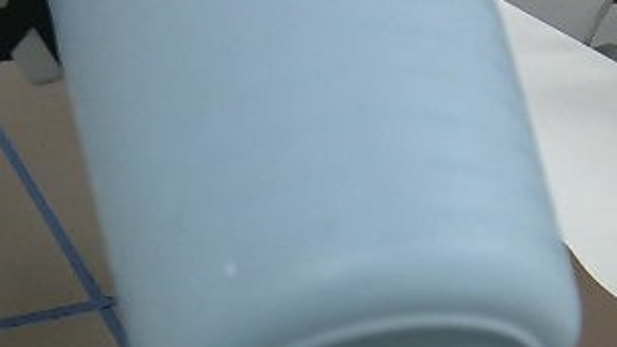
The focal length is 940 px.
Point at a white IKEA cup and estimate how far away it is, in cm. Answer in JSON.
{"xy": [341, 266], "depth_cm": 12.1}
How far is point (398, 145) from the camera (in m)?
0.13
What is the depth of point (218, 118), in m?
0.13
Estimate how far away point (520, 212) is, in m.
0.13
